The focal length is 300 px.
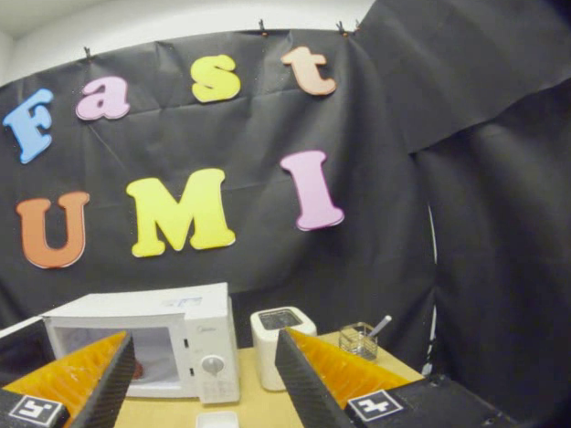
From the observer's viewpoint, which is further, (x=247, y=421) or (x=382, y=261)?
(x=382, y=261)

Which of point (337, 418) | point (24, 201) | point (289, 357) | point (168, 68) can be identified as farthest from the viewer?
point (168, 68)

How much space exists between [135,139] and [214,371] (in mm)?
917

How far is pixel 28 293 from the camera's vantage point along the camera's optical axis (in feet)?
2.330

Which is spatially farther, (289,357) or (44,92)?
(44,92)

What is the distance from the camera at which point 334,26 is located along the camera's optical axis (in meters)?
1.199

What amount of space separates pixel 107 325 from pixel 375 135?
109.8cm

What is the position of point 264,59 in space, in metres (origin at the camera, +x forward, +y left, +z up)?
(1.086, 0.037, 0.732)

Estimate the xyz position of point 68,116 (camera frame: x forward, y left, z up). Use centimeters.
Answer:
(86.2, 82.1, 46.2)

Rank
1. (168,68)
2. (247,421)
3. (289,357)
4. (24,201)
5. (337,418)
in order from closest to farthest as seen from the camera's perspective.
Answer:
1. (337,418)
2. (289,357)
3. (247,421)
4. (24,201)
5. (168,68)

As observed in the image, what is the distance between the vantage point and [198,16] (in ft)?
4.146

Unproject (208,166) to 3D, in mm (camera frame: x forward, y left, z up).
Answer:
(990, 263, 191)

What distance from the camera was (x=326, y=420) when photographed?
3.11 inches

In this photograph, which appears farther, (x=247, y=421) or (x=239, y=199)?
(x=239, y=199)

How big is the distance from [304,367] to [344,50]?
1.371m

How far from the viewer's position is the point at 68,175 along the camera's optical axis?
85.2 centimetres

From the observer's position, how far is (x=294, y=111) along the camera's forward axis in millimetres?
1052

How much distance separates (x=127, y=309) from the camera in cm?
51.6

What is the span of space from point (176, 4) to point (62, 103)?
1.096 metres

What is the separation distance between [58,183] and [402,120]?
1.353 m

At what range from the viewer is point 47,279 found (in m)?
0.762

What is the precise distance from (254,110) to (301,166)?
0.980 feet

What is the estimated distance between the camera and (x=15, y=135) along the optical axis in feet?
2.508
